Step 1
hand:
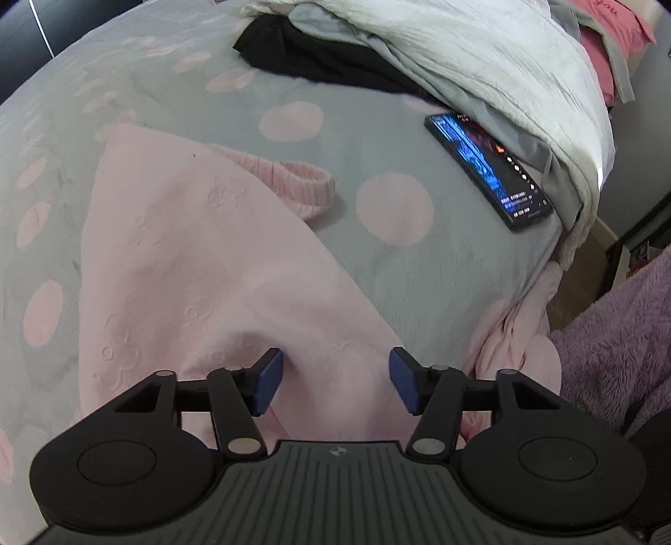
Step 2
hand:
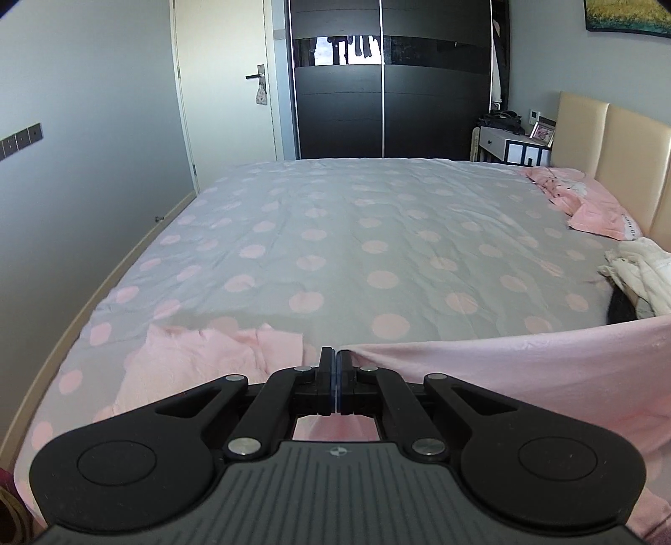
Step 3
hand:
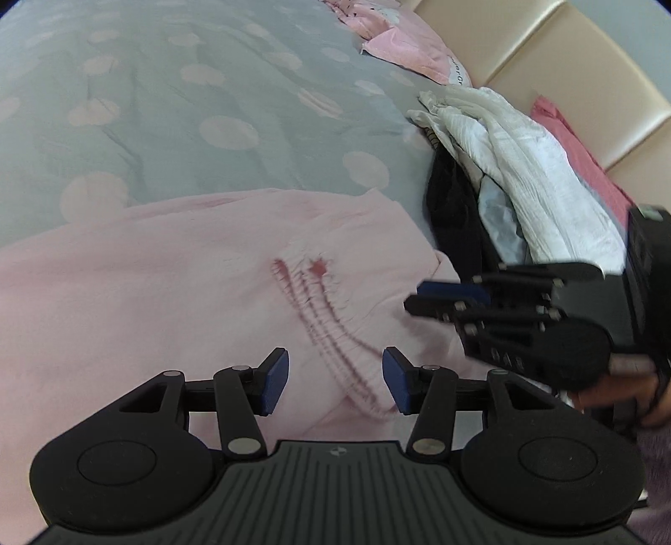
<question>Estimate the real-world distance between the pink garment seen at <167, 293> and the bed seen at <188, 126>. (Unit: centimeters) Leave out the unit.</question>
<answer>21.5</answer>
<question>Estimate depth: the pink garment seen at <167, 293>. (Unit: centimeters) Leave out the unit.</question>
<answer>22.5</answer>
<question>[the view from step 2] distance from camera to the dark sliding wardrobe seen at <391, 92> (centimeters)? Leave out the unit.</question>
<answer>217.3</answer>
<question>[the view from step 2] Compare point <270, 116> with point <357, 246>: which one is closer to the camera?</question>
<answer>point <357, 246></answer>
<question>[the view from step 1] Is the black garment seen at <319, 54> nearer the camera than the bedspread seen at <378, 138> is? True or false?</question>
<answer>False.</answer>
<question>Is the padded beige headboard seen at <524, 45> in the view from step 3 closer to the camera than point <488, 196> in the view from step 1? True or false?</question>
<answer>False.</answer>
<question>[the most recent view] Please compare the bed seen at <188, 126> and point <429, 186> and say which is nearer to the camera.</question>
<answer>bed seen at <188, 126></answer>
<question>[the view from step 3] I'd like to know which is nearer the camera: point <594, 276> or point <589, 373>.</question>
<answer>point <589, 373></answer>
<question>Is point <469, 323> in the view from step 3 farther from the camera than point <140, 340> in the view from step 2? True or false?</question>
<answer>False.</answer>
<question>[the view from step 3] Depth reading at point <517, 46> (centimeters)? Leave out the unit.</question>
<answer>68.8</answer>
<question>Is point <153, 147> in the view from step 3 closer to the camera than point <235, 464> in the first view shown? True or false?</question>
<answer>False.</answer>
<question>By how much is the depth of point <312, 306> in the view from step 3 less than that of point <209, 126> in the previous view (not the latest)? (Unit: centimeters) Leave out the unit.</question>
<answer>204.6</answer>
